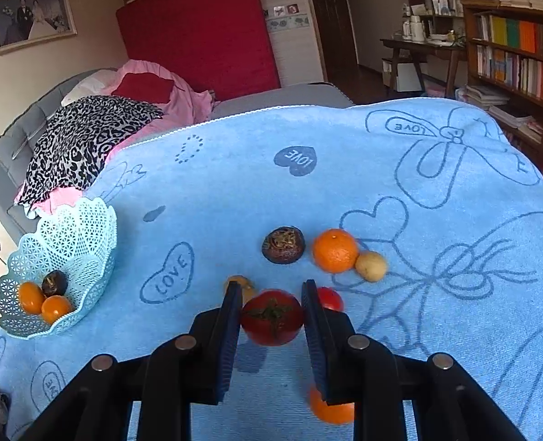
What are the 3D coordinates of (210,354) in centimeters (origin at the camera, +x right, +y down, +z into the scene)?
(-1.8, 4.0, 7.5)

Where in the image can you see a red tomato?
[271, 317]

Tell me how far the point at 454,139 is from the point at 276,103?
1983 mm

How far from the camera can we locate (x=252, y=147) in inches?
17.45

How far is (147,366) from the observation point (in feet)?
0.214

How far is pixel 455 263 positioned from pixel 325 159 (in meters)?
0.229

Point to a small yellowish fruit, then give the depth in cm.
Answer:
[370, 266], 21.6 cm

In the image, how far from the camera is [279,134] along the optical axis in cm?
45.2

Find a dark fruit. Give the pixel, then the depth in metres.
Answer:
[283,245], 0.255 metres

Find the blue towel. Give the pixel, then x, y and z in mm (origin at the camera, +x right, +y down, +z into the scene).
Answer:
(456, 236), at (182, 16, 233)

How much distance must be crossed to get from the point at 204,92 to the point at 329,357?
101.23 inches

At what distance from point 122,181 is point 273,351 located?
16.39 inches

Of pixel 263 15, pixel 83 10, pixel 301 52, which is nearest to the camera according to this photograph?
pixel 83 10

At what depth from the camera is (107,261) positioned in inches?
9.58

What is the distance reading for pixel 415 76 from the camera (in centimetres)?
254.7

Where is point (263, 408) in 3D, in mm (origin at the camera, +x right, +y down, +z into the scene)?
(-5, 130, 163)

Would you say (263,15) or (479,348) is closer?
(479,348)

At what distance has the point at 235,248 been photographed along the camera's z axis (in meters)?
0.289

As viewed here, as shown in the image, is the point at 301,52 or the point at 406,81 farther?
the point at 301,52

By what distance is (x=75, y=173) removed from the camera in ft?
3.331

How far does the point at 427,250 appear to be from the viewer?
0.230 meters
